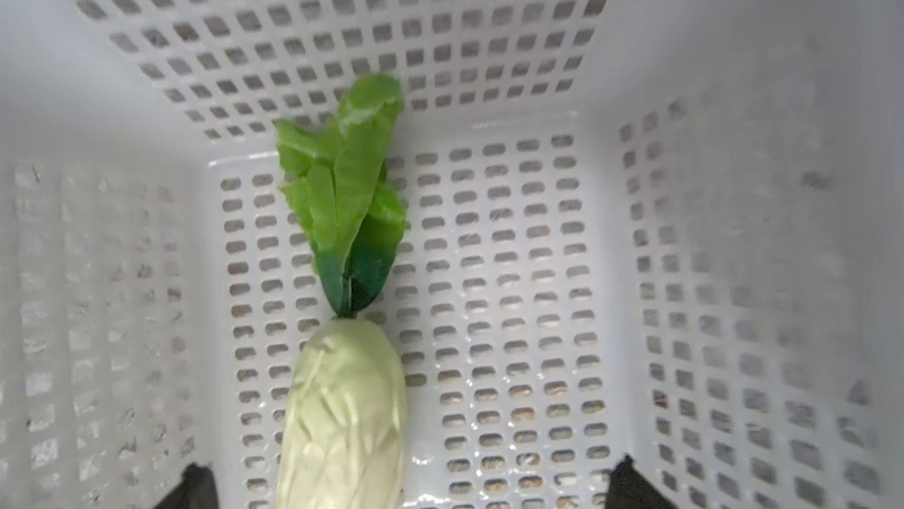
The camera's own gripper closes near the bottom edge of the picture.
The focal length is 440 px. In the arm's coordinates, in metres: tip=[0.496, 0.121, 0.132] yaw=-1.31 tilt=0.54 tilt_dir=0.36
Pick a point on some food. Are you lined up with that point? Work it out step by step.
Food: pixel (339, 480)
Going straight down, the gripper lands at: (421, 375)
Offset right in the image ~ -0.028 m
Offset up in the image ~ -0.026 m
Image right, in the arm's axes = (cos(yaw), sin(yaw)) = (cos(-1.31), sin(-1.31)) = (0.258, -0.966)
Image up, in the arm's axes = (-sin(yaw), cos(yaw)) = (0.966, 0.258)
Move = offset right * image right + offset up * image up = -0.028 * (0.258, -0.966) + (-0.026) * (0.966, 0.258) = (-0.032, 0.020) m
New position = tip + move = (0.496, 0.121) + (-0.032, 0.020) = (0.464, 0.141) m
Distance to move = sqrt((-0.032)**2 + 0.020**2) = 0.038 m
Lined up (within 0.02 m)? 0.038 >= 0.02, so no
